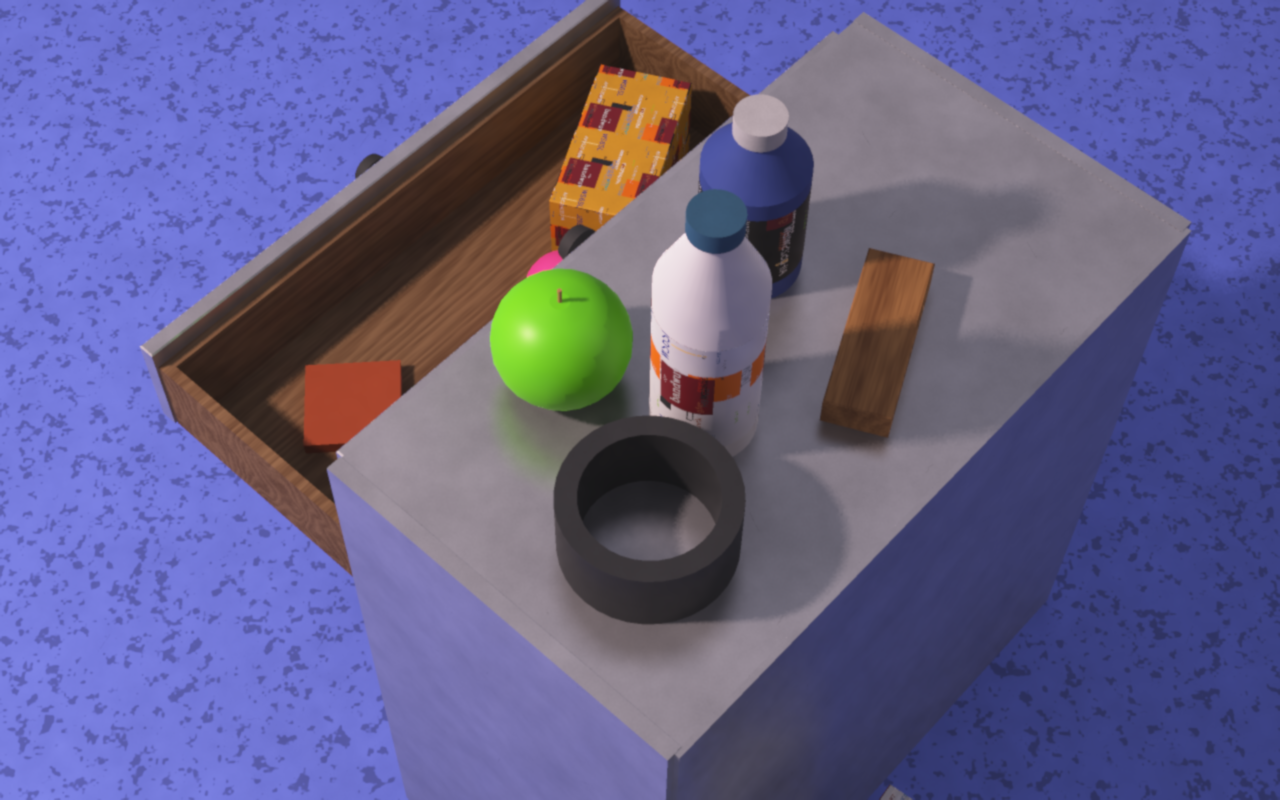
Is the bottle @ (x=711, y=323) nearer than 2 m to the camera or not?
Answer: Yes
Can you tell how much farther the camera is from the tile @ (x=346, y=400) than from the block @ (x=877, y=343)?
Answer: 0.21 m
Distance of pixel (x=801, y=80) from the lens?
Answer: 1.26 m
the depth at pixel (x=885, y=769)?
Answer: 1.49 m
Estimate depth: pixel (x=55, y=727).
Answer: 1.53 m
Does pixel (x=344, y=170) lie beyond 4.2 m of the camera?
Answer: No
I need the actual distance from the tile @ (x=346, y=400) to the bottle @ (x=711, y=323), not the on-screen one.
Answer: 0.41 m
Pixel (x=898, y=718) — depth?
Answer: 1.41 m
